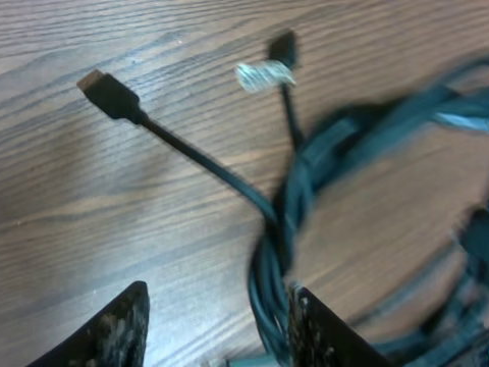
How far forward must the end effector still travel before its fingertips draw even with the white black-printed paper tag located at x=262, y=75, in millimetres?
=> 270
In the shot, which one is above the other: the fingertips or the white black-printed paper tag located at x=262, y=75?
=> the white black-printed paper tag located at x=262, y=75
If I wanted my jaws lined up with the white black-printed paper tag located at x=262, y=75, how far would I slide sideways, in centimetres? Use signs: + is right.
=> +4
